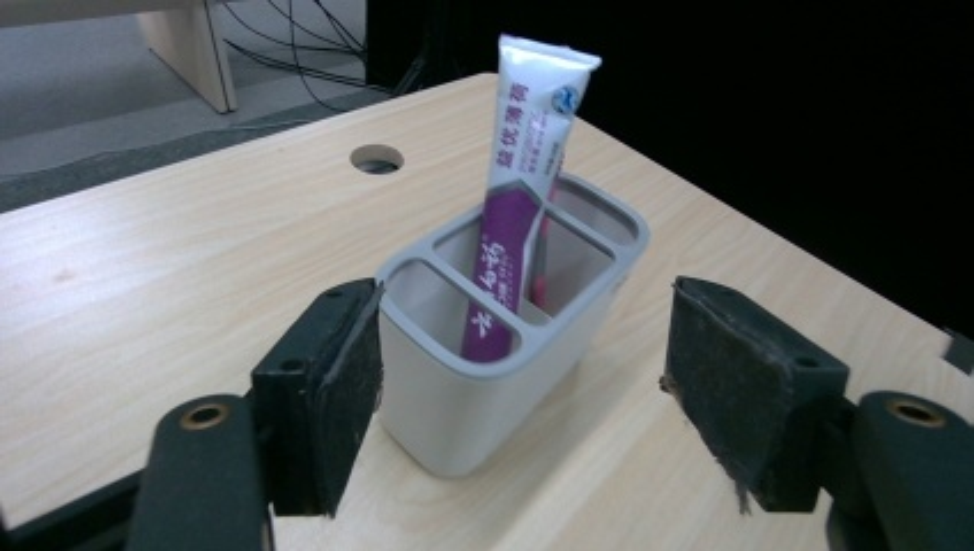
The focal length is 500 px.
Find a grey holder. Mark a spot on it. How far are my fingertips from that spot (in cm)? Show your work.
Where the fingertips would meet: at (532, 304), depth ≈ 11.2 cm
Grey holder: at (458, 402), depth ≈ 20.7 cm
Forward = object depth - fingertip depth = 20.7 - 11.2 = 9.5 cm
Right of the fingertips ≈ -2.2 cm
Down from the fingertips ≈ 4.7 cm
Straight-line distance = sqrt(forward^2 + right^2 + down^2) = sqrt(9.5^2 + (-2.2)^2 + 4.7^2) = 10.8 cm
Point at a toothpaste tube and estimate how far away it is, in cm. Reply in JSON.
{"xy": [545, 72], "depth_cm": 22.1}
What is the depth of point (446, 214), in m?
0.424
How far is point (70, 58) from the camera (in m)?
1.627
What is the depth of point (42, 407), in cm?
25.9
